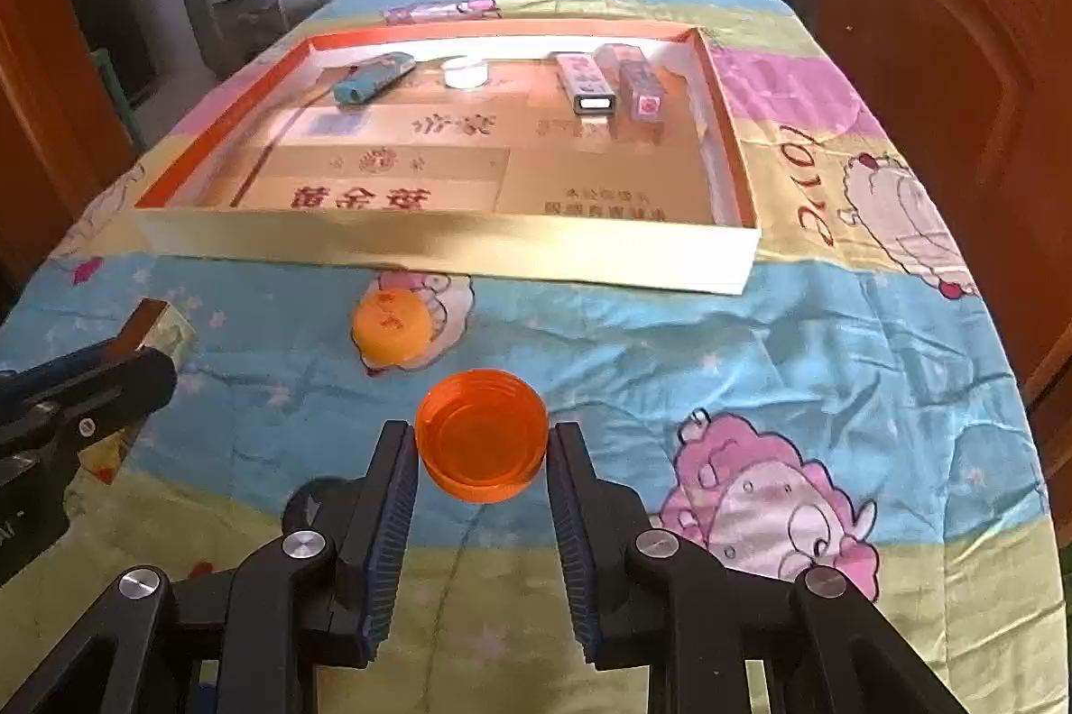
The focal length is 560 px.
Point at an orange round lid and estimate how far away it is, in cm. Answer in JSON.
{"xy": [483, 434], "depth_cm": 12.5}
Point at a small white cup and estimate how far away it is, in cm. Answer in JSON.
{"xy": [464, 71], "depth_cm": 35.0}
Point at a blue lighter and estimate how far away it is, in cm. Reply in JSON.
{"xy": [372, 81], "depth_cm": 35.0}
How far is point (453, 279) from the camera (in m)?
0.232
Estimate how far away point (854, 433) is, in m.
0.159
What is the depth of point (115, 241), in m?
0.288
